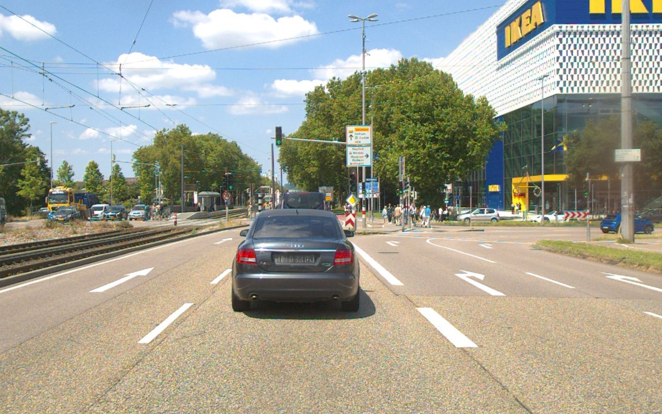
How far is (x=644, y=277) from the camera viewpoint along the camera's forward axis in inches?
631

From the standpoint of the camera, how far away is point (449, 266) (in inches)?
699

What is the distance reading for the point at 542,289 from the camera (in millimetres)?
13347

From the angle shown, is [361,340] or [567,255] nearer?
[361,340]

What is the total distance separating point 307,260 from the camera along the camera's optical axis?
30.8 ft

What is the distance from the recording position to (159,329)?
8.49 metres

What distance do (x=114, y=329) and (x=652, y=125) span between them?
79.5m

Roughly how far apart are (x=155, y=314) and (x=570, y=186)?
74741mm

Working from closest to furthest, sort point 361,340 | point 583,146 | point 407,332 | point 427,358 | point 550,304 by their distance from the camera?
1. point 427,358
2. point 361,340
3. point 407,332
4. point 550,304
5. point 583,146

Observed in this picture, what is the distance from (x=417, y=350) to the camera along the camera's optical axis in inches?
295

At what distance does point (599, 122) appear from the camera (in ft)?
258

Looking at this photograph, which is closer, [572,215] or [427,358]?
[427,358]

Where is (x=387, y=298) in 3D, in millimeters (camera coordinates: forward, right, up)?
(11654, 924, -1420)

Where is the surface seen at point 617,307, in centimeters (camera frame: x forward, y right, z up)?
(1106, 440, -147)

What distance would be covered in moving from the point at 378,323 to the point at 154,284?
5.75 meters

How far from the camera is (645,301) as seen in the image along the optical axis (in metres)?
11.9

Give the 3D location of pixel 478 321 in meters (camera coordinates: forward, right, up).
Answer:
(9.53, 1.96, -1.45)

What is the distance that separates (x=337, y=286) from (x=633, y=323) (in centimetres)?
395

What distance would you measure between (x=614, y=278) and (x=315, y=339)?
9.60m

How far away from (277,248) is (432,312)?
2540 millimetres

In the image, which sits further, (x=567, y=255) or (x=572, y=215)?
(x=572, y=215)

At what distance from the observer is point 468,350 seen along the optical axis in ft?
25.1

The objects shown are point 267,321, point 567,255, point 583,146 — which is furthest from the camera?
point 583,146
